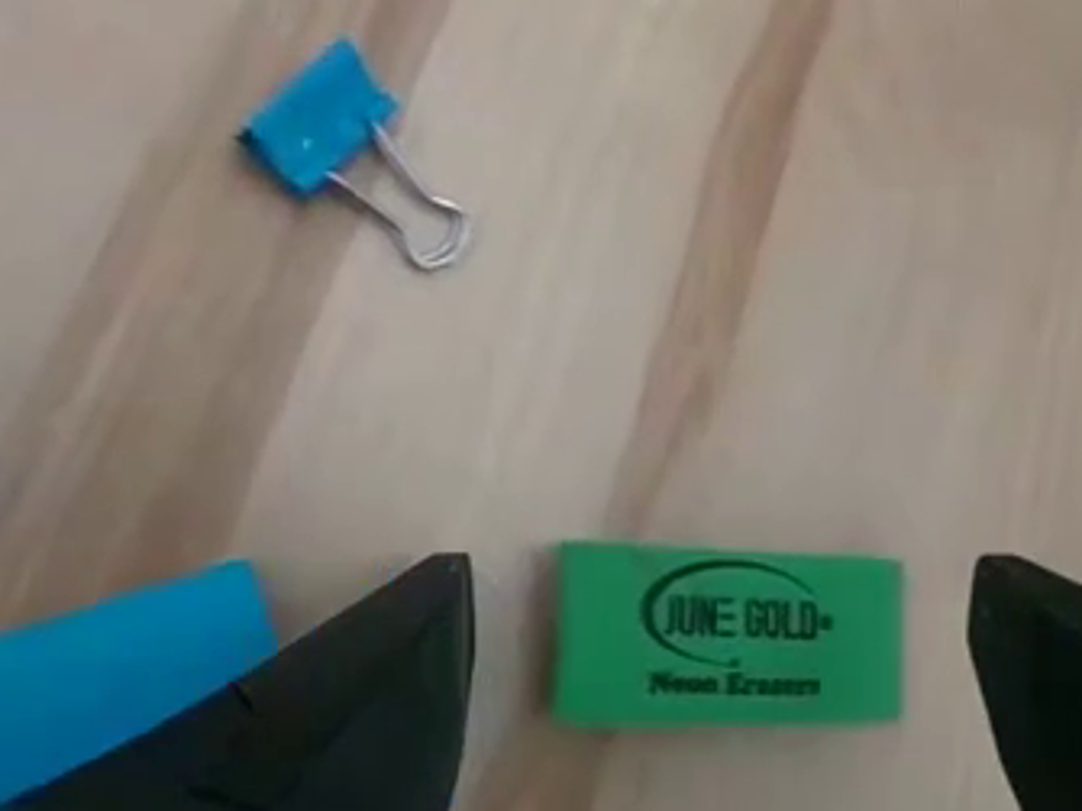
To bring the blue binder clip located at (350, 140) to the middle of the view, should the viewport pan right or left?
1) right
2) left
2)
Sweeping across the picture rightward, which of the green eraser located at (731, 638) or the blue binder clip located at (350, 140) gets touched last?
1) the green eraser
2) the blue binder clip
1)
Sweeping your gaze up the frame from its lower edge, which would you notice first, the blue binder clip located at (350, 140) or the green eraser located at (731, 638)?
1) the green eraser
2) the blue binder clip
1)
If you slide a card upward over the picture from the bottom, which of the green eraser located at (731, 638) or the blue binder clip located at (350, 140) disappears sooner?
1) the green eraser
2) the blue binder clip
1)
